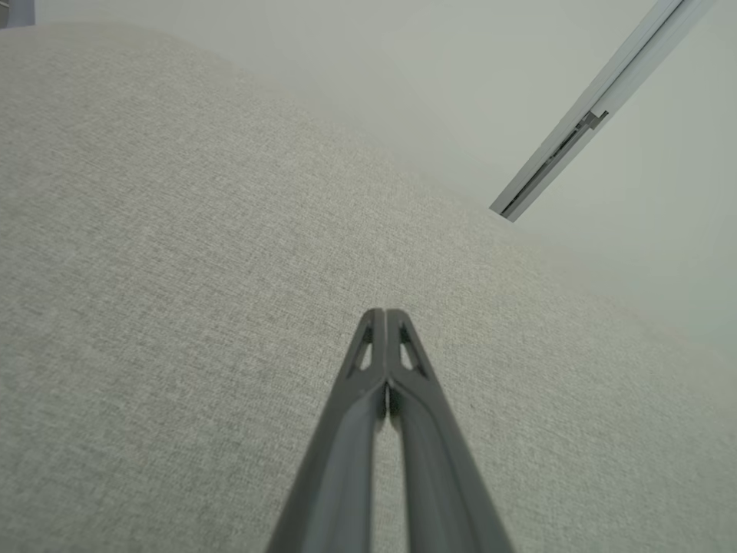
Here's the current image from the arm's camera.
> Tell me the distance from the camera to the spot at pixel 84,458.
11.8 centimetres.
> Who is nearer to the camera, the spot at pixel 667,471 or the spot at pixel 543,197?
The spot at pixel 667,471.
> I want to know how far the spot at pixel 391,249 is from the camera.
26.2 centimetres.
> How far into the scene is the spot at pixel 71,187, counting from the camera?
18.5 centimetres.
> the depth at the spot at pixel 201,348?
15.6 centimetres.
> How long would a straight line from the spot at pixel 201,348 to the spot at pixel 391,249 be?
14.4 centimetres.
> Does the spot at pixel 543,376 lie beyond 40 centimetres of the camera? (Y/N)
N.
